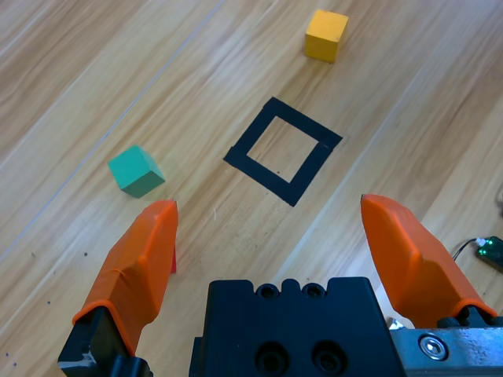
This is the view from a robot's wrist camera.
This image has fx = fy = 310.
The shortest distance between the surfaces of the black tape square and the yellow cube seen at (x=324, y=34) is 2.6 inches.
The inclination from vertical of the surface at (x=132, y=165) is 89°.
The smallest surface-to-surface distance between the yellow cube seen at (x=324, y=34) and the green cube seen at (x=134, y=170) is 9.0 inches.
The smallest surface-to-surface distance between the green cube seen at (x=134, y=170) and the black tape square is 2.9 inches.
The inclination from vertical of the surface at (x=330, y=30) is 89°.
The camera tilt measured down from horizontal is 72°.
